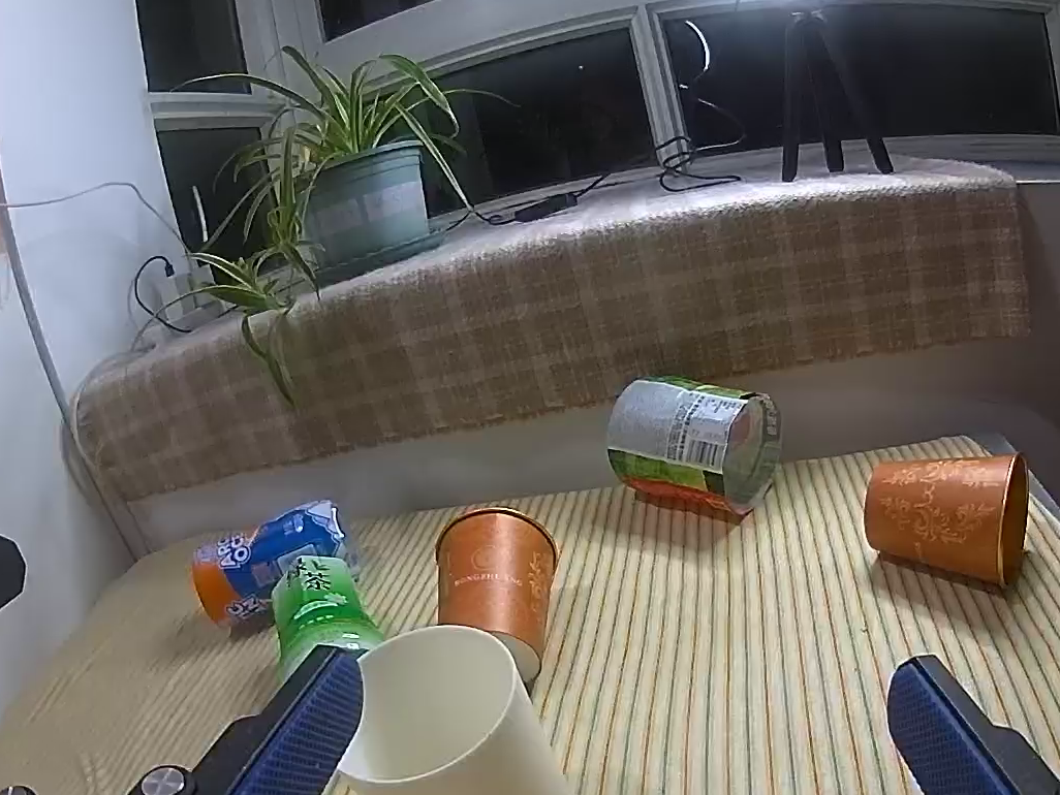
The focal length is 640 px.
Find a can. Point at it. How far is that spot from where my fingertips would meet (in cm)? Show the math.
Where the fingertips would meet: at (622, 639), depth: about 12.9 cm
Can: at (686, 440), depth: about 40.0 cm
Forward = object depth - fingertip depth = 40.0 - 12.9 = 27.1 cm
Right of the fingertips: about 4.3 cm
Down from the fingertips: about -5.2 cm
Distance = sqrt(forward^2 + right^2 + down^2) = sqrt(27.1^2 + 4.3^2 + (-5.2)^2) = 27.9 cm
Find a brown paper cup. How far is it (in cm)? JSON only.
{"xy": [956, 514], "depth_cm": 29.1}
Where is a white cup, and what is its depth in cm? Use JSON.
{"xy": [422, 687], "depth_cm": 23.2}
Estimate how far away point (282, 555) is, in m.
0.399
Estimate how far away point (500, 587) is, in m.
0.315
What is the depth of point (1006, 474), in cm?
27.5
